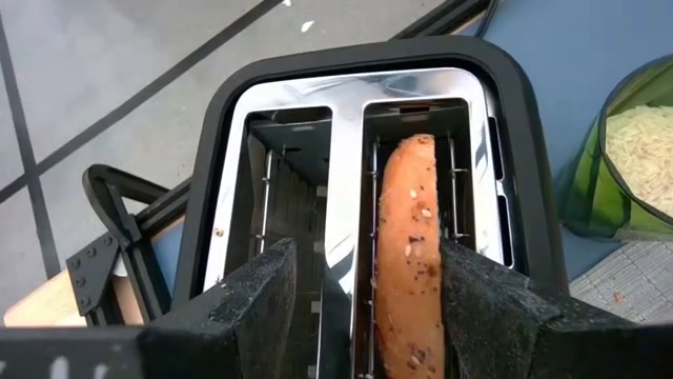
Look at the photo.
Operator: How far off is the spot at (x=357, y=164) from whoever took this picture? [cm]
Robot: roughly 10.9 centimetres
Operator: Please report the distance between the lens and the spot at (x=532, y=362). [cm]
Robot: roughly 6.1 centimetres
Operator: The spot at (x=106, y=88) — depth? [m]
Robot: roughly 1.625 metres
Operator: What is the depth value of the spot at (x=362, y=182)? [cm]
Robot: roughly 10.8 centimetres
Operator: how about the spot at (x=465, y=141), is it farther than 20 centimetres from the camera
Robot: no
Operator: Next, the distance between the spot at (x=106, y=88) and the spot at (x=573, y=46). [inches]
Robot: roughly 75.6 inches
